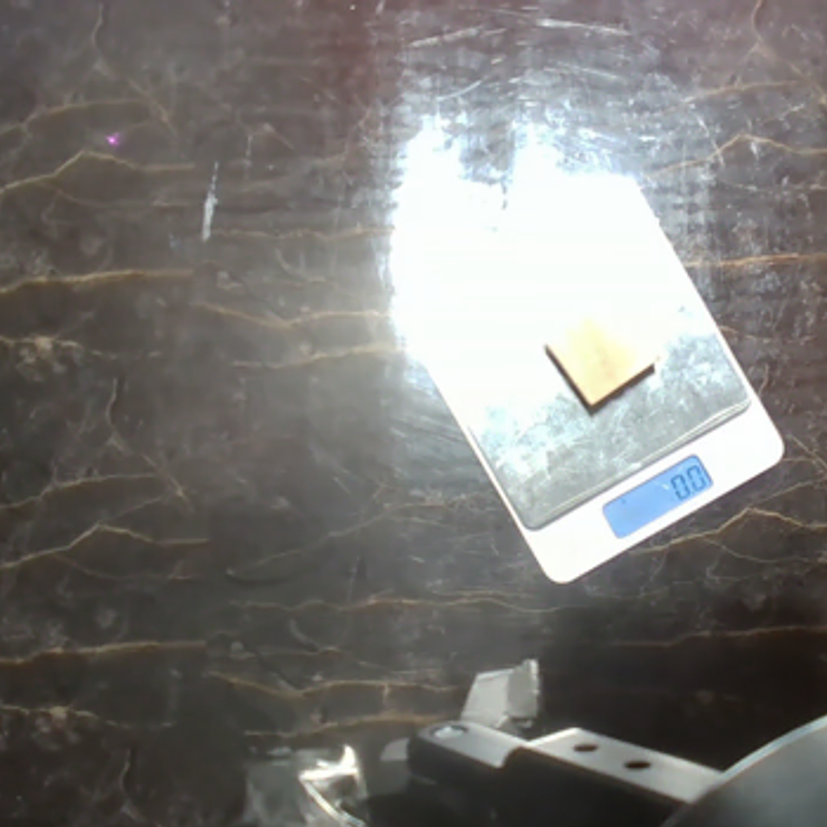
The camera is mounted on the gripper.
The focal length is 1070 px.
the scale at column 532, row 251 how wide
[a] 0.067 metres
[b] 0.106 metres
b
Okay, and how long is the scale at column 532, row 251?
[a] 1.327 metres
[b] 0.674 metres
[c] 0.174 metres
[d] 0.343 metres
c
